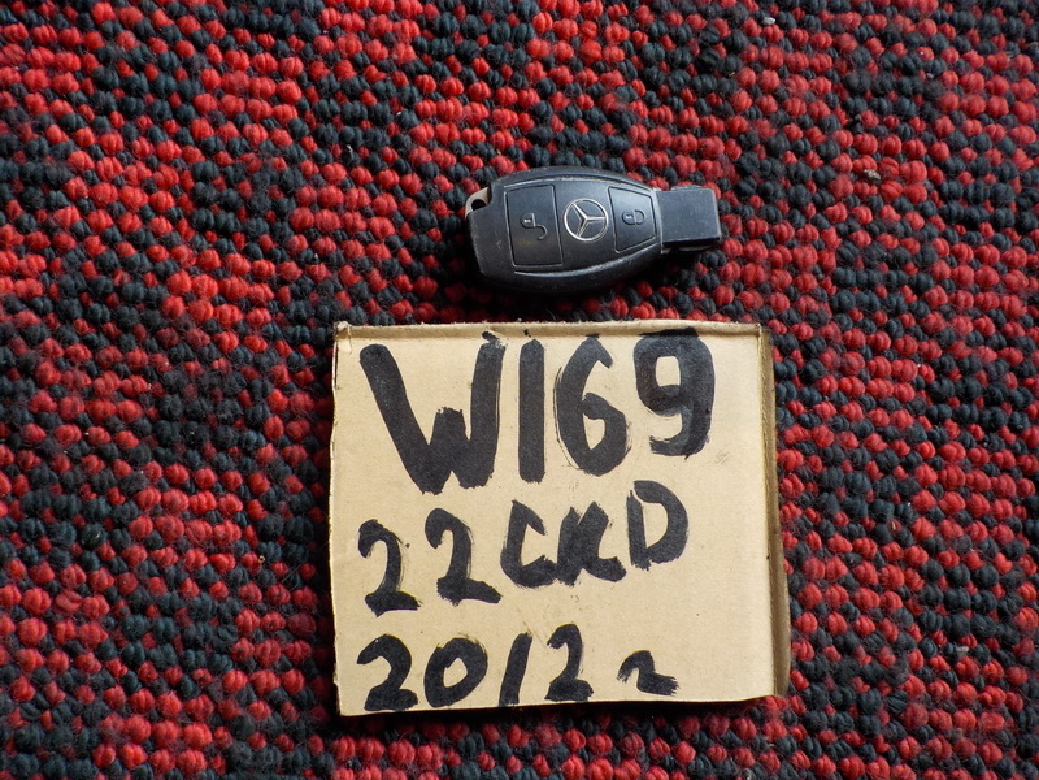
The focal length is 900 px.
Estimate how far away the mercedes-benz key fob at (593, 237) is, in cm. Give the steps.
Opposite edges: (467, 229), (722, 229)
Real size ≈ 7.7 cm
Size in the image = 722 − 467 = 255 px
Distance from the camera = focal length × real size ÷ size in the image = 900 × 7.7 ÷ 255 = 27.2 cm
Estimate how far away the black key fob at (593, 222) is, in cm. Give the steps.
Opposite edges: (469, 242), (718, 209)
Real size ≈ 7.6 cm
Size in the image = √((718 − 469)² + (242 − 209)²) = 251 px
Distance from the camera = focal length × real size ÷ size in the image = 900 × 7.6 ÷ 251 = 27.3 cm
